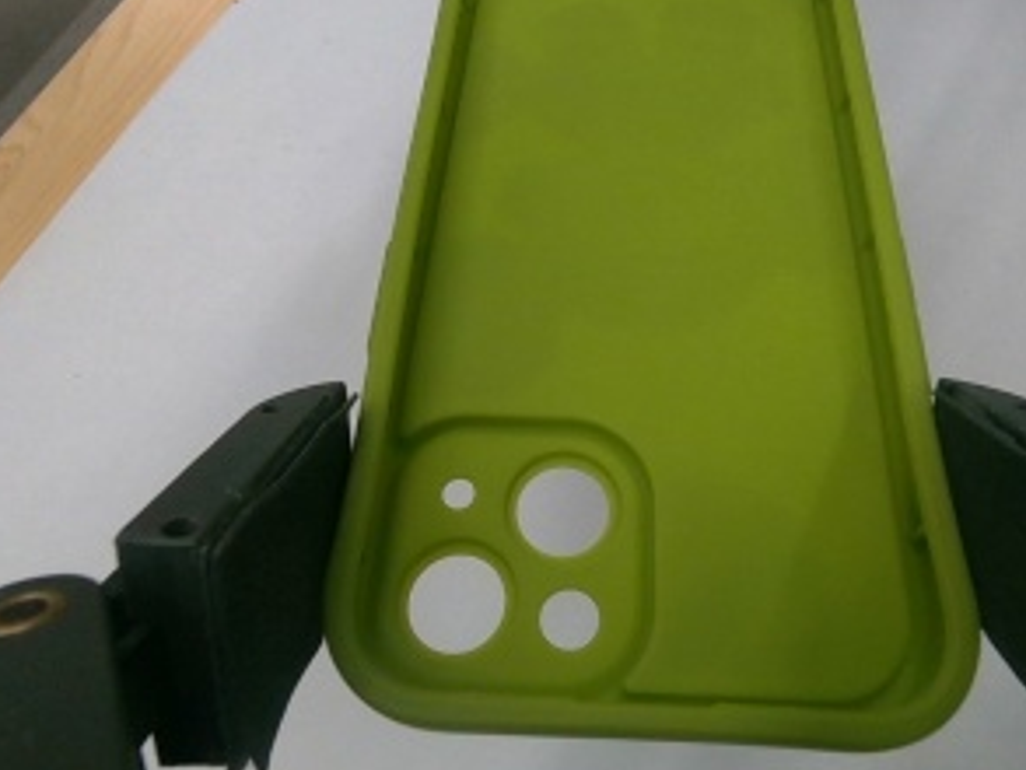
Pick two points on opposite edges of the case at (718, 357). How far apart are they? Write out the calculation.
Physical span: about 6.8 cm
Edges: (369, 357), (922, 357)
Span in the image = 922 - 369 = 553 px
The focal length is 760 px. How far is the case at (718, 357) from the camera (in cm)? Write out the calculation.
Depth = focal length * physical span / span in the image = 760 * 6.8 / 553 = 9.3 cm
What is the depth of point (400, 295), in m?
0.10
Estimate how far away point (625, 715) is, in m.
0.08
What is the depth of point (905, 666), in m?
0.08
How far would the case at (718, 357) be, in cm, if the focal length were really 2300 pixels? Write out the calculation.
Depth = focal length * physical span / span in the image = 2300 * 6.8 / 553 = 28.3 cm
